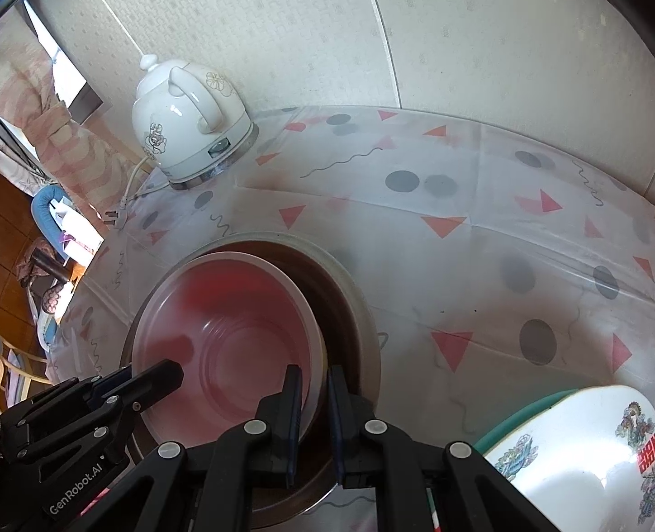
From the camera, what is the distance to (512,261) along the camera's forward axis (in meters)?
0.171

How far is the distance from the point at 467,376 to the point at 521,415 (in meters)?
0.043

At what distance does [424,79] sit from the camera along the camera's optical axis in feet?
0.875

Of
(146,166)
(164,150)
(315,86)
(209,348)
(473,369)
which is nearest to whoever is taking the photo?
(473,369)

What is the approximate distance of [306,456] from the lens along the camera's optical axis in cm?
10.1

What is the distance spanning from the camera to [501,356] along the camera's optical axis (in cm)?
14.1

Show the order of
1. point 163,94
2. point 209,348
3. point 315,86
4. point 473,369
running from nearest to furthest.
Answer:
point 473,369
point 209,348
point 163,94
point 315,86

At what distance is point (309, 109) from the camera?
35.9 centimetres

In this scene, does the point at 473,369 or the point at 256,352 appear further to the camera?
the point at 256,352

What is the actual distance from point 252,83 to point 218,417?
43.2 centimetres

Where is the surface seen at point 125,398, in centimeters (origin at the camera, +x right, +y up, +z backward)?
(-10.2, -6.4, -10.1)

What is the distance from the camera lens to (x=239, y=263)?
144mm

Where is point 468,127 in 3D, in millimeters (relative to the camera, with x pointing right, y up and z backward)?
(163, 165, -264)

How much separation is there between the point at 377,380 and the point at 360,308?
35mm

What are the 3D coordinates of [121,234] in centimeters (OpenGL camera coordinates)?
(-31.9, 6.0, -34.8)

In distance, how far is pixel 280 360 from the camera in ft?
0.538

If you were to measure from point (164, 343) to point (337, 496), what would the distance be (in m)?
0.143

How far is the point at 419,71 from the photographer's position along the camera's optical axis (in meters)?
0.260

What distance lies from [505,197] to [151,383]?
11.49 inches

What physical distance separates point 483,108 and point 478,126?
33 millimetres

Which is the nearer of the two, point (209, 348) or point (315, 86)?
point (209, 348)

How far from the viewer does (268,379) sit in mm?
162

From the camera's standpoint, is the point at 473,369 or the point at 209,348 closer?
the point at 473,369
